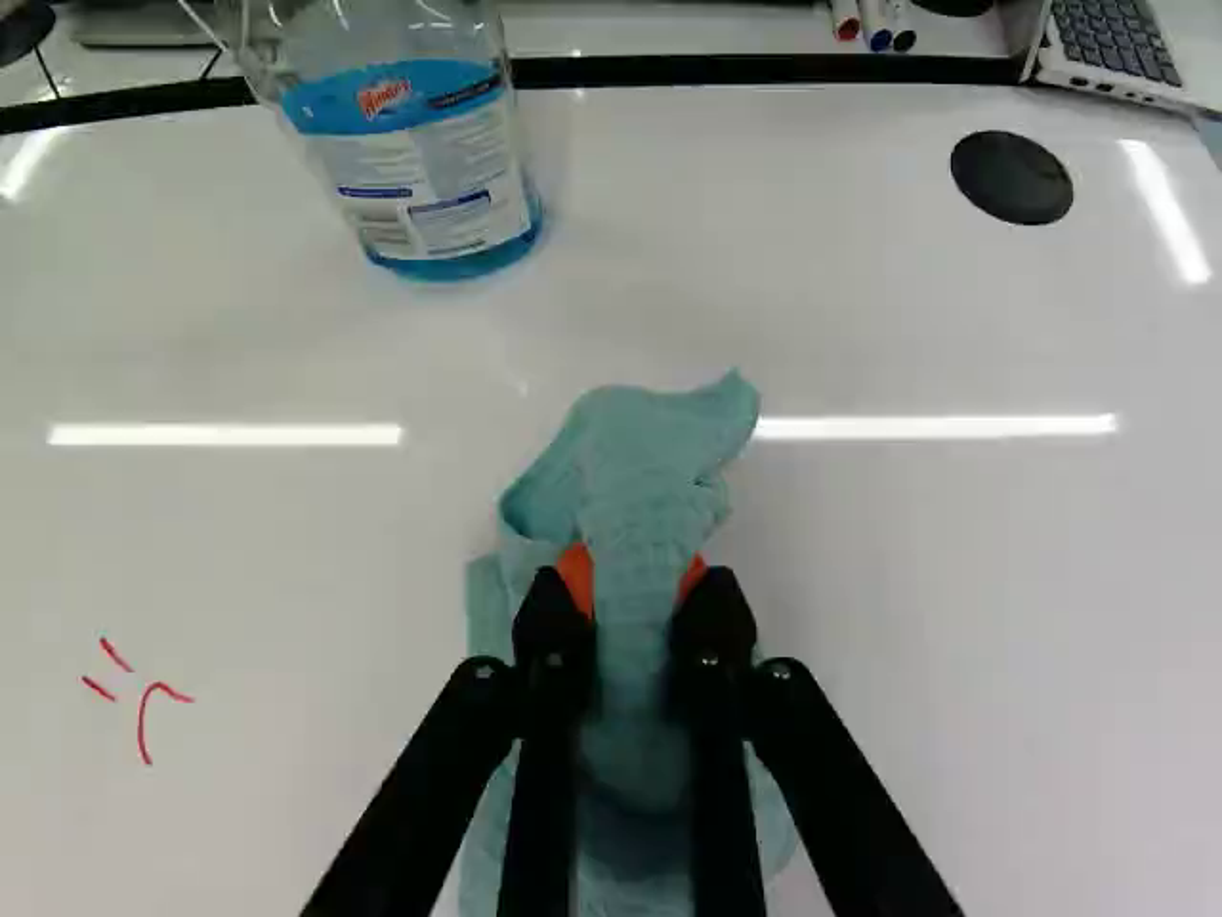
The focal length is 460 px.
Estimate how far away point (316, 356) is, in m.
0.274
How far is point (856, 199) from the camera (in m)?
0.313
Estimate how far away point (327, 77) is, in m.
0.180
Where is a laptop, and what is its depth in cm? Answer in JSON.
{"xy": [1127, 42], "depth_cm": 34.2}
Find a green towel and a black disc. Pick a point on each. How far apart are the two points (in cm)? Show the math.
Green towel: at (634, 469), depth ≈ 13.8 cm
Black disc: at (1012, 176), depth ≈ 32.1 cm
Offset in the image plane ≈ 34.8 cm
Depth offset = 32.1 - 13.8 = 18.3 cm
Total distance = √(offset in the image plane² + depth offset²) = √(34.8² + 18.3²) = 39.3 cm
